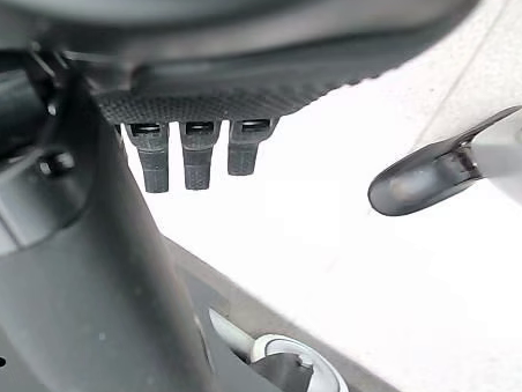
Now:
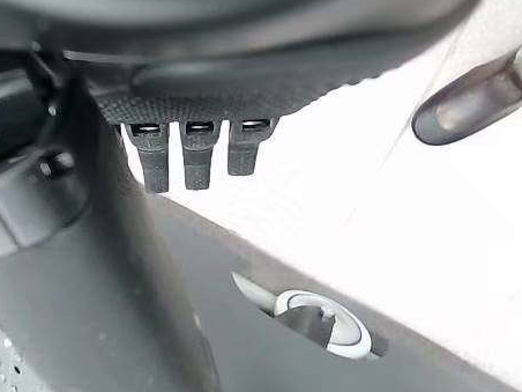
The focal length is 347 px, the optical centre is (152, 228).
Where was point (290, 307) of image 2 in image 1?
[267, 353]
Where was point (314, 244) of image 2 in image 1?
[296, 287]
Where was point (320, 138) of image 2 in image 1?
[307, 180]
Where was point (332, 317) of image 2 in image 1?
[310, 367]
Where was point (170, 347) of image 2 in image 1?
on the gripper
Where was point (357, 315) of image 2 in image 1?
[336, 366]
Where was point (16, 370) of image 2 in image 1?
out of view
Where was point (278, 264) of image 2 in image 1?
[258, 304]
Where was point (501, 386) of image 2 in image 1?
out of view
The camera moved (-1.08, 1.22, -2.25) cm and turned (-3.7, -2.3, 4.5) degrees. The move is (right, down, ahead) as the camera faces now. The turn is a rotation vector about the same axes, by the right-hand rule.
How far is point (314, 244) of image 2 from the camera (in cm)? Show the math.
In image 1: (296, 287)
Lens distortion: small
With the camera's turn undone = (296, 287) rotated by (3.7, 2.3, -4.5) degrees = (315, 253)
Disparity in y = 253 - 244 = 9 px, too small to triangulate
Estimated depth ≈ 52.5 cm
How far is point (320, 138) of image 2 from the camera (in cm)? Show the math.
In image 1: (307, 180)
Lens distortion: small
With the camera's turn undone = (307, 180) rotated by (3.7, 2.3, -4.5) degrees = (321, 143)
Disparity in y = 143 - 138 = 5 px, too small to triangulate
Estimated depth ≈ 48.6 cm
